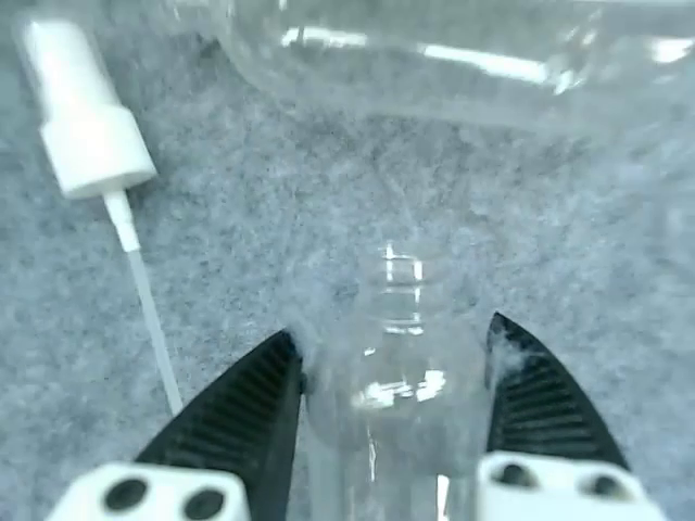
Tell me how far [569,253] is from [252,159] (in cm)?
9.3

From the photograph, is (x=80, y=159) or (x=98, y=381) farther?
(x=98, y=381)

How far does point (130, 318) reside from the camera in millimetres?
144

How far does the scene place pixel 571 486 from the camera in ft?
0.245

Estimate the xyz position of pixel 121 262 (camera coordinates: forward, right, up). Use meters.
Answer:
(0.140, -0.064, -0.001)

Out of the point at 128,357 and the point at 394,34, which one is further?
the point at 128,357

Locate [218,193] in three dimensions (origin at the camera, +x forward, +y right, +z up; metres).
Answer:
(0.135, -0.035, 0.018)

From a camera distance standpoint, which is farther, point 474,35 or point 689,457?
point 689,457

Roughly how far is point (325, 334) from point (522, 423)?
0.217 ft

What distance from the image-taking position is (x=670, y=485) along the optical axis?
16.0 cm

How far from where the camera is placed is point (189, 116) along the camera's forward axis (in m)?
0.130

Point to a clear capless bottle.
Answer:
(396, 380)

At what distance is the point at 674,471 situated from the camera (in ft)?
0.521

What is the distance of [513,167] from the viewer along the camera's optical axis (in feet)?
0.439

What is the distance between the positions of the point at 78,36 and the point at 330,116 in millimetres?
63

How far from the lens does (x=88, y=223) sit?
13.7cm

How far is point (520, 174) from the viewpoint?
0.134m

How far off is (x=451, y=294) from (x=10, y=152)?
0.419ft
